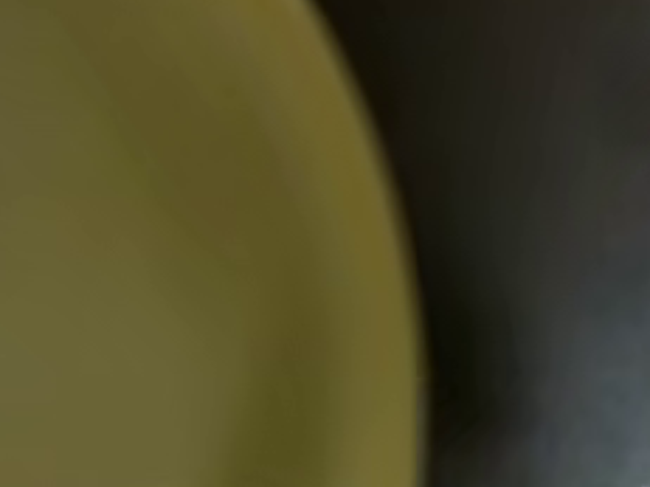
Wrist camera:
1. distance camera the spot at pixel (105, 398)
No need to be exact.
5 in
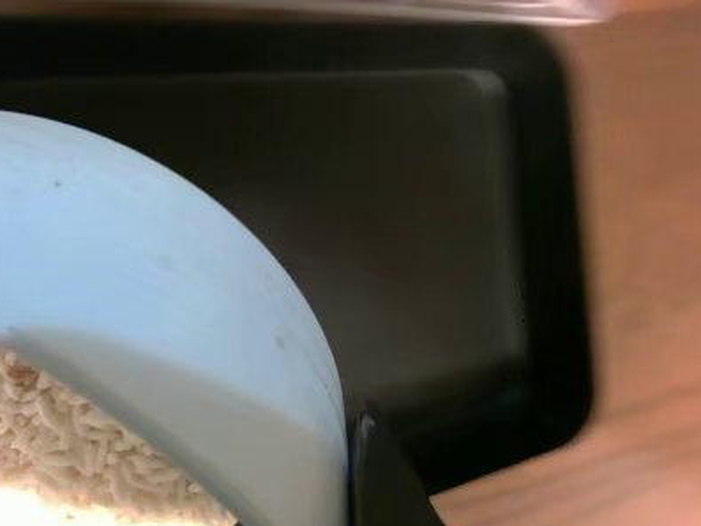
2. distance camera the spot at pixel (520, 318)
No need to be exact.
12 in
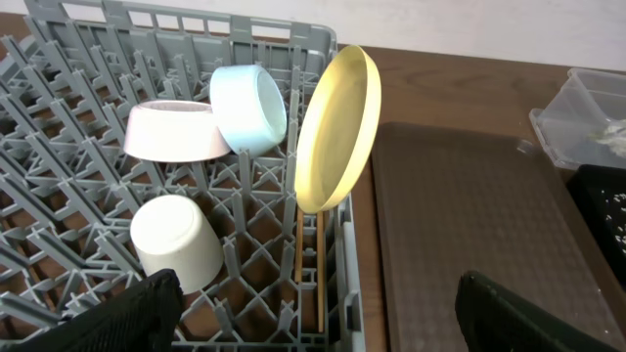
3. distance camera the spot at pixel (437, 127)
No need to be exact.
21 in
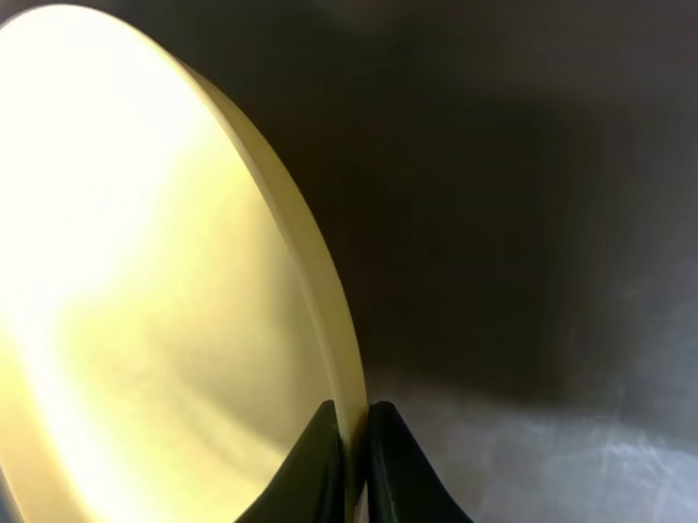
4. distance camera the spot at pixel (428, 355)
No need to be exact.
5 in
